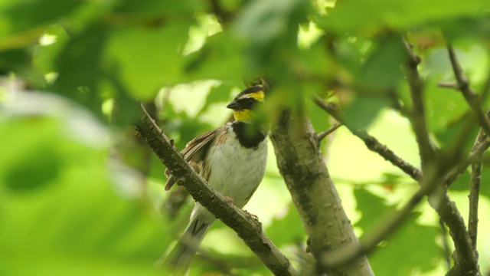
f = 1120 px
Question: Can you tell how far the thin twig at <406, 209> is from the camera? Roughly is fine. Don't use digits.
Answer: seventy-five centimetres

Question: Checking: how far is the tree branch at <419, 110> from my camera right now? Roughly is fine. Don't use digits.
Answer: seventy-six centimetres

